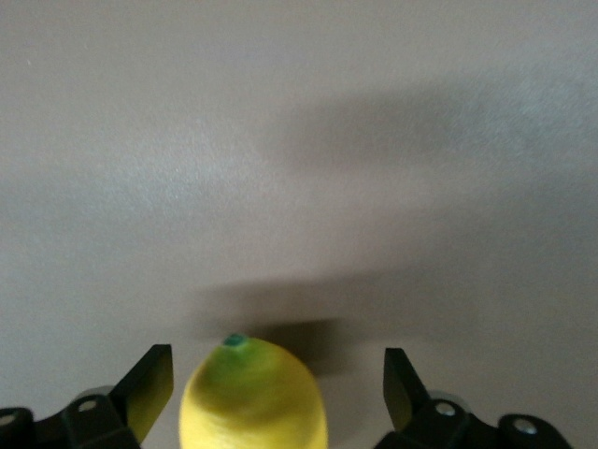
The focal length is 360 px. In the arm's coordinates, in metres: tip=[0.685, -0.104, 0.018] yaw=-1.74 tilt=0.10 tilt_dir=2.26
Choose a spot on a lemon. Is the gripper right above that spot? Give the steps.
Lemon: at (254, 398)
Spot straight below the gripper: (279, 365)
Offset right in the image ≈ -0.003 m
Offset up in the image ≈ 0.011 m, ignoring height (the point only appears below the landing spot because of the viewpoint)
Image right, in the arm's axes = (cos(yaw), sin(yaw)) = (cos(-1.74), sin(-1.74)) = (-0.168, -0.986)
Image up, in the arm's axes = (-sin(yaw), cos(yaw)) = (0.986, -0.168)
Move = offset right × image right + offset up × image up = -0.003 × (-0.168, -0.986) + 0.011 × (0.986, -0.168) = (0.011, 0.001) m
New position = tip + move = (0.685, -0.104) + (0.011, 0.001) = (0.696, -0.103) m
Distance to move = √(0.011² + 0.001²) = 0.011 m
Lined up (within 0.02 m)? 0.011 < 0.02, so yes
